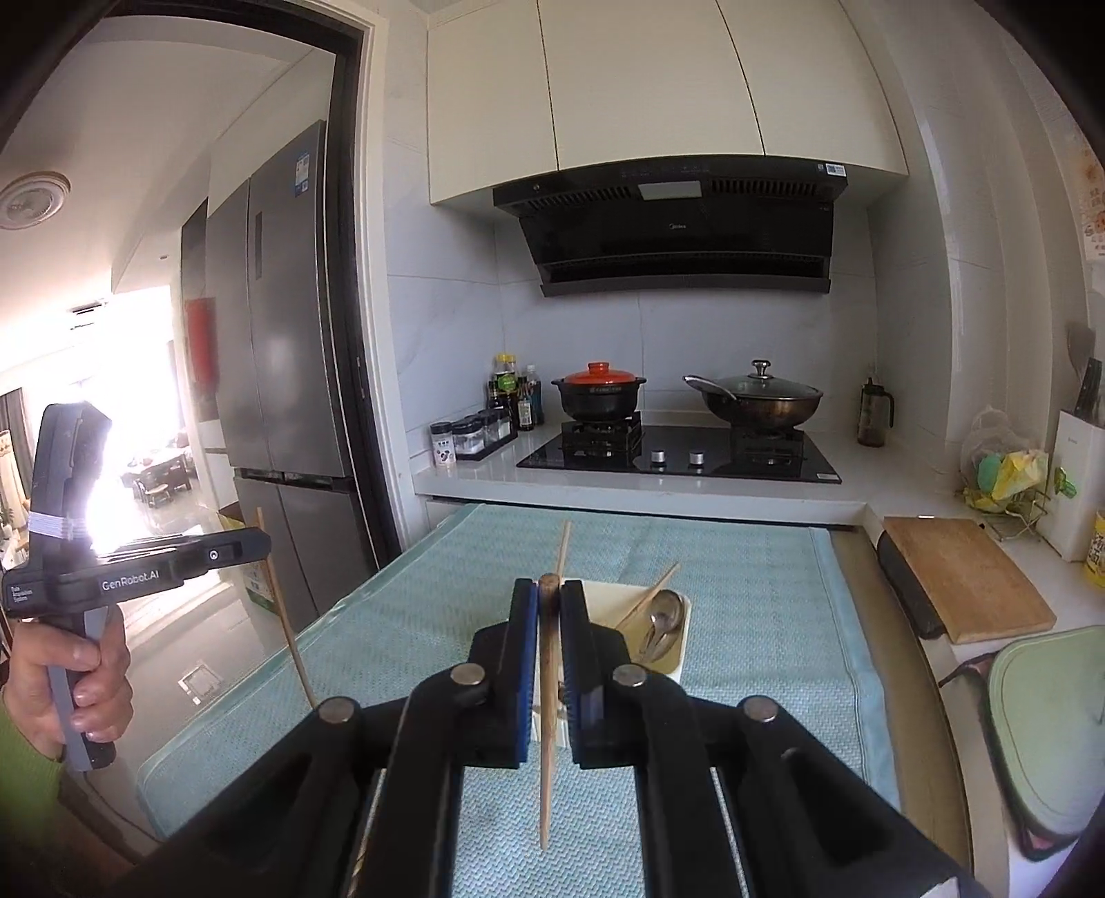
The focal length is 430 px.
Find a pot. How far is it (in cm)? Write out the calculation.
Location: (600, 394)
Opposite edges: (560, 392), (637, 392)
Size in pixels = 637 - 560 = 77 px
Real size ≈ 20.0 cm
Distance from the camera = focal length * real size / size in pixels = 430 * 20.0 / 77 = 111.7 cm
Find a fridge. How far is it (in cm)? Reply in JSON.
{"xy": [277, 400], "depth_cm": 110.2}
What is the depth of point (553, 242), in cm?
109.7
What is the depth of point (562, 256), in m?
1.126
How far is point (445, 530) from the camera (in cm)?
85.8
